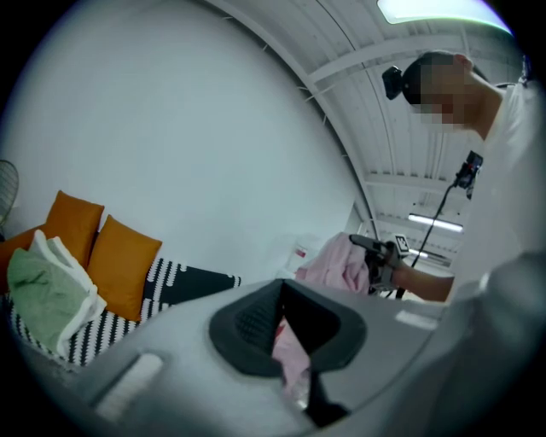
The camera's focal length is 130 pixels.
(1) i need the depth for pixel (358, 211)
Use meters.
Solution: 3.325
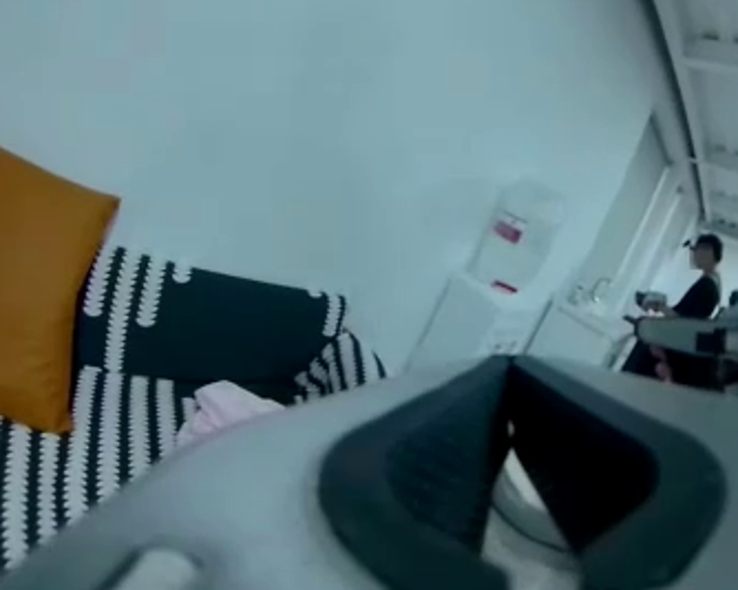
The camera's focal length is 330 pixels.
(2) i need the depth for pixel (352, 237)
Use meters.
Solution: 1.270
